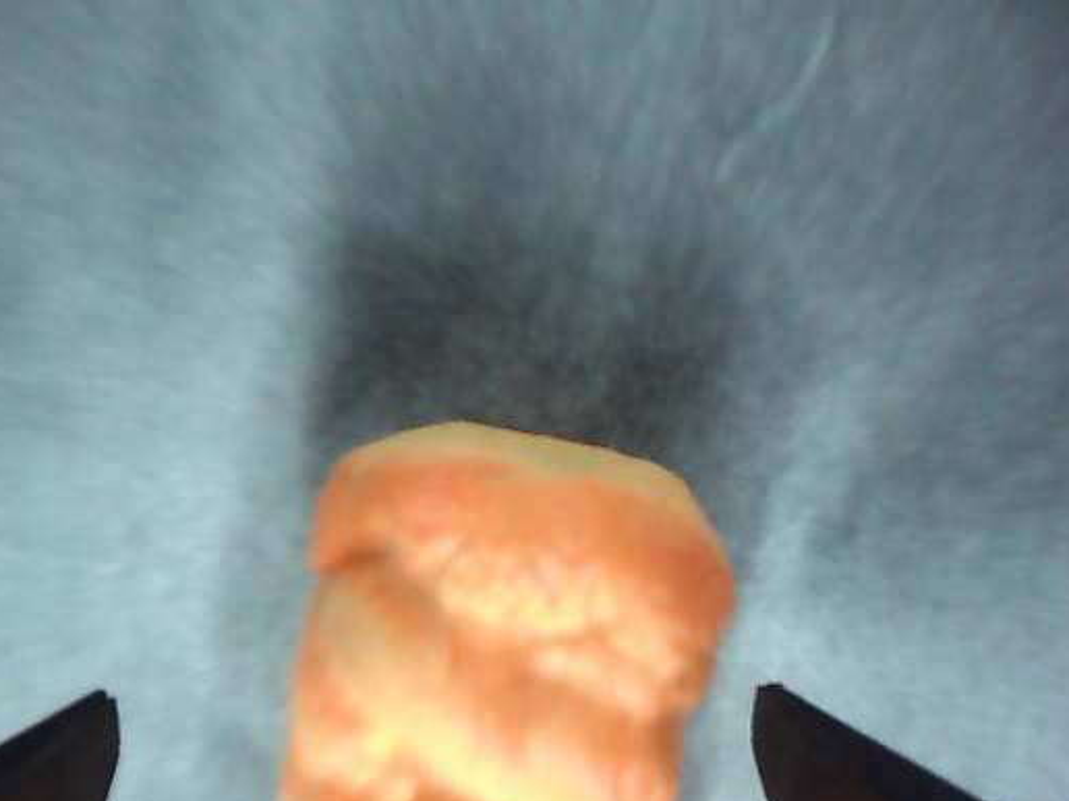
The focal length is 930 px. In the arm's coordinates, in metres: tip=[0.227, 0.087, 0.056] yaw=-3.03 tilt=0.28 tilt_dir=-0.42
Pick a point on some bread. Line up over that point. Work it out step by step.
Bread: at (492, 704)
Going straight down, the gripper lands at: (442, 718)
Error right in the picture ~ 0.009 m
Error up in the picture ~ 0.010 m
Picture right, in the arm's axes = (cos(yaw), sin(yaw)) = (cos(-3.03), sin(-3.03)) = (-0.994, -0.111)
Picture up, in the arm's axes = (-sin(yaw), cos(yaw)) = (0.111, -0.994)
Move = error right * picture right + error up * picture up = 0.009 * (-0.994, -0.111) + 0.010 * (0.111, -0.994) = (-0.008, -0.011) m
Goal = tip + move = (0.227, 0.087) + (-0.008, -0.011) = (0.219, 0.076) m
Length of the move = sqrt((-0.008)**2 + (-0.011)**2) = 0.014 m
Lined up before the move (within 0.02 m)? 0.014 < 0.02, so yes
